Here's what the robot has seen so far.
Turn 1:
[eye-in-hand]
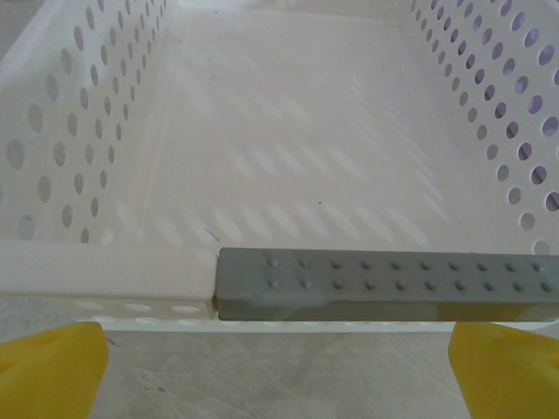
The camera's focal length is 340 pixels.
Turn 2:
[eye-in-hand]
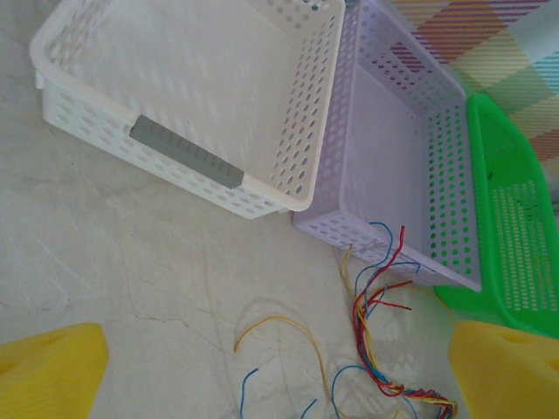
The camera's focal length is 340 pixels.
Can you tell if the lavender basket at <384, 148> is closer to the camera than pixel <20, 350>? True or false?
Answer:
false
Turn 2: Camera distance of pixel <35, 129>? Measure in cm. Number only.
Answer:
24.9
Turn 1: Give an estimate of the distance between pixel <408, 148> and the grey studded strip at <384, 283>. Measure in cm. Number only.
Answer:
15.8
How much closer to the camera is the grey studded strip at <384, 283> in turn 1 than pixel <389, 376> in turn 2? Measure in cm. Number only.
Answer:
33.0
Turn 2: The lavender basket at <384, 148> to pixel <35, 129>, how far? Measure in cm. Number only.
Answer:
43.4
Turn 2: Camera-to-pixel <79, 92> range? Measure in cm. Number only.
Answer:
19.4
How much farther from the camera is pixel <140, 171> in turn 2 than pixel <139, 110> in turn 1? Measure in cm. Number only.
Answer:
9.6
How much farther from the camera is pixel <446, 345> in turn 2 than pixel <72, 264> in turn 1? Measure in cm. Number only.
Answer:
41.9
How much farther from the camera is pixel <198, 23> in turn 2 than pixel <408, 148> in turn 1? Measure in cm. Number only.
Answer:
15.6
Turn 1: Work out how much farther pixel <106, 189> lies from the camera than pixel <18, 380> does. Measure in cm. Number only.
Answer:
8.9
